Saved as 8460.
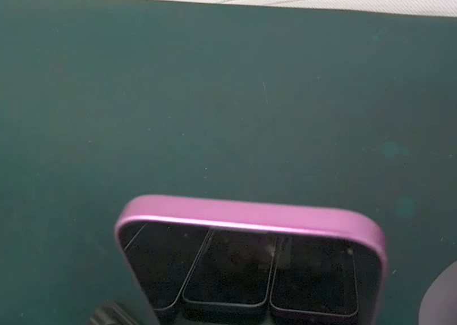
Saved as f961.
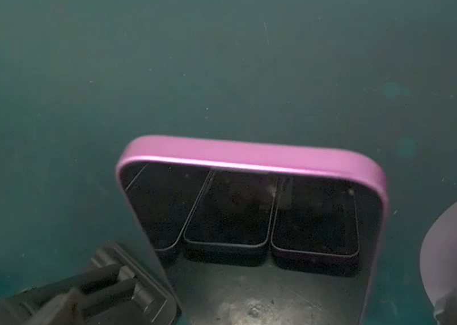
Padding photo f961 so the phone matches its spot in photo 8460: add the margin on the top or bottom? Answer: top
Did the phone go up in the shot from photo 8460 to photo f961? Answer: yes
